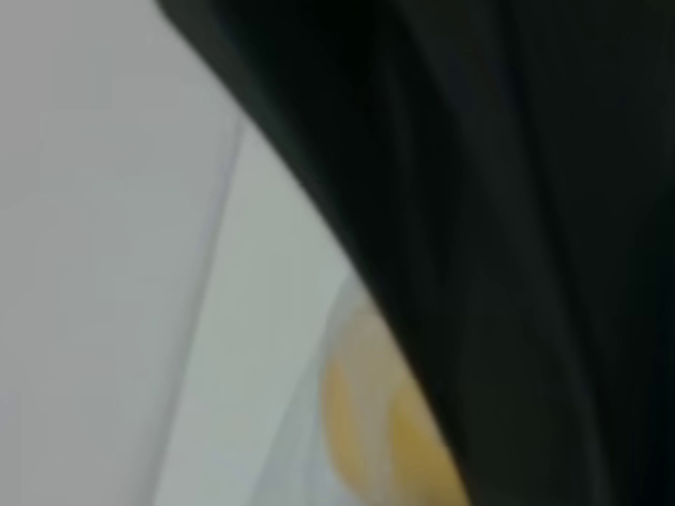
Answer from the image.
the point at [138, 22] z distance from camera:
20 in
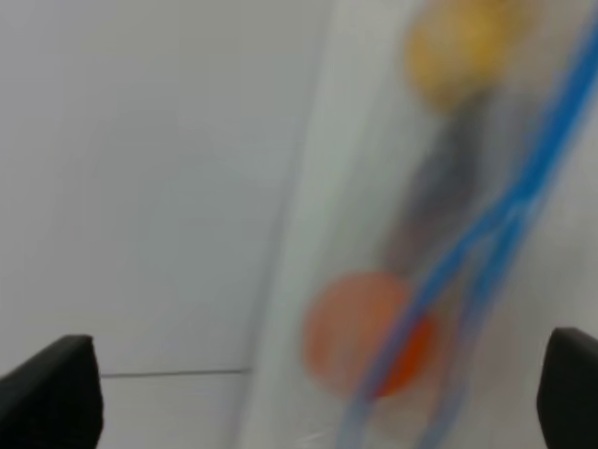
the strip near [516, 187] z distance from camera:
12 in
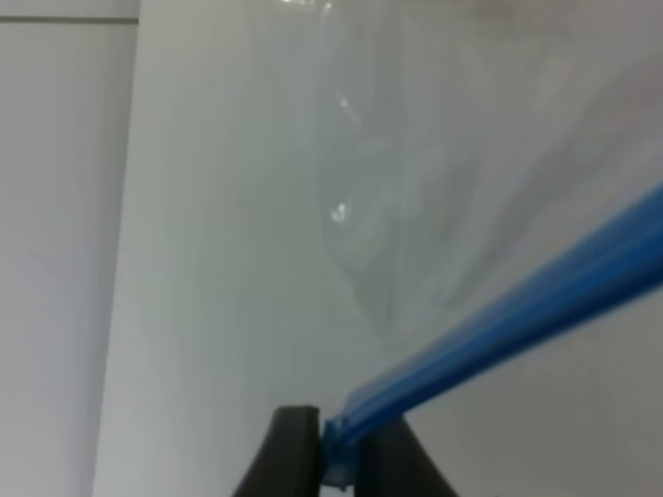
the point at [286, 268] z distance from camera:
11 in
